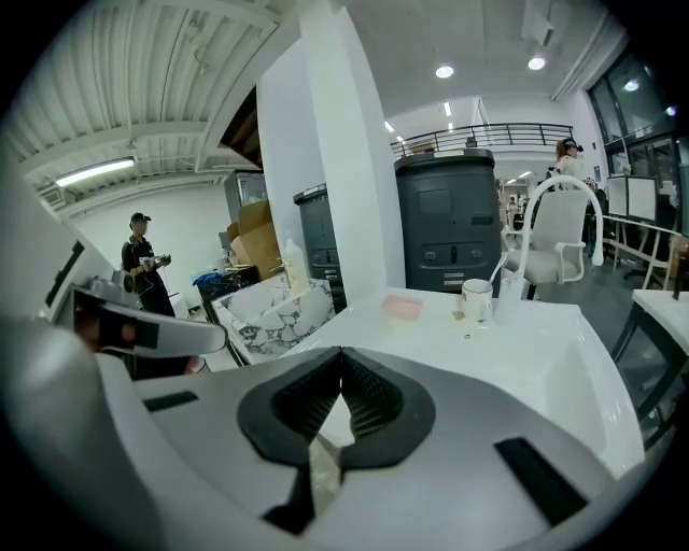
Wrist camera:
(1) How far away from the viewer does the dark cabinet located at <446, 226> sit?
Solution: approximately 67.4 centimeters
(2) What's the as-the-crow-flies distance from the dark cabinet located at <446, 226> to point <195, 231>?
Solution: approximately 411.5 centimeters
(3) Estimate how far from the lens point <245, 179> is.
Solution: approximately 175.0 centimeters
